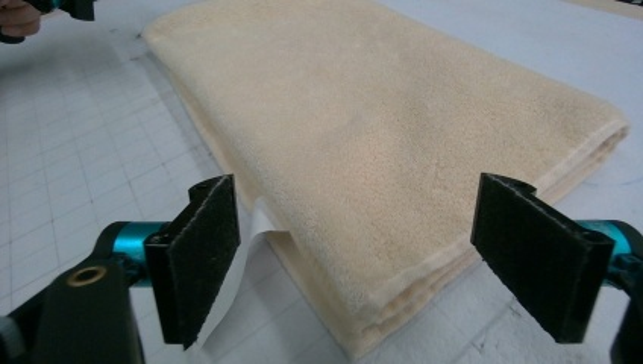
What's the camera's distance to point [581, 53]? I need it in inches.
approximately 9.9 inches
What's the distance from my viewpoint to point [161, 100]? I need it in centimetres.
approximately 27.5 centimetres
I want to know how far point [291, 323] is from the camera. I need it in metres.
approximately 0.145 metres
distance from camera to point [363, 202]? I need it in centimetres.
approximately 15.1 centimetres
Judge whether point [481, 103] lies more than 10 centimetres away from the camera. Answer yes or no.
yes
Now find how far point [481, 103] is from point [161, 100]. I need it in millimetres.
approximately 243 millimetres
